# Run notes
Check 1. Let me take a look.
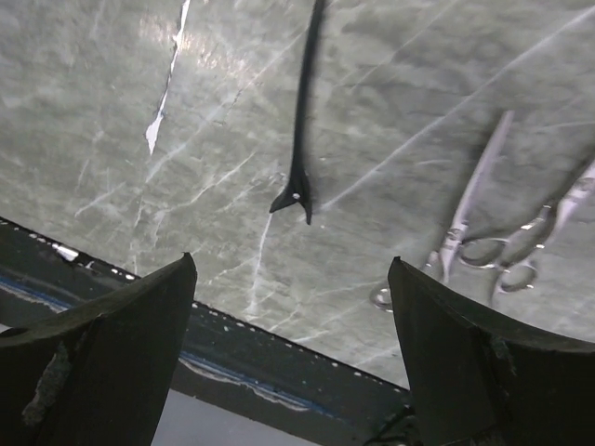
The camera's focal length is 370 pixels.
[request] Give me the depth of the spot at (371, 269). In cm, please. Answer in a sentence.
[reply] Its depth is about 24.0 cm.
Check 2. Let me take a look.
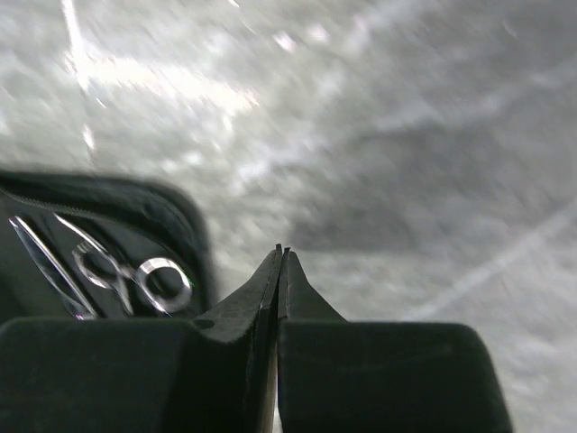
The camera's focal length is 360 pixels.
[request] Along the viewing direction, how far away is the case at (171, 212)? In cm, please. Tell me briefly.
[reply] 15.4 cm.
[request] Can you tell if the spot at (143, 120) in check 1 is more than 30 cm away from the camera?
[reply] No
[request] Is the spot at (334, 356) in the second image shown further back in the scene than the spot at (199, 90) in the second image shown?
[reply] No
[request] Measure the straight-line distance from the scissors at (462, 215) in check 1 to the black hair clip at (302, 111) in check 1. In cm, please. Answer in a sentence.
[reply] It comes to 10.8 cm.
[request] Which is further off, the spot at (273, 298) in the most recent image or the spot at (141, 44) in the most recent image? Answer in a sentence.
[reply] The spot at (141, 44) in the most recent image lies farther out.
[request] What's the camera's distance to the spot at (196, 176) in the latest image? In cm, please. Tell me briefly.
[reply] Close to 14.3 cm.
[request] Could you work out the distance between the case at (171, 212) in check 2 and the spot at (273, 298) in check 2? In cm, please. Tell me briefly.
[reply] About 8.2 cm.
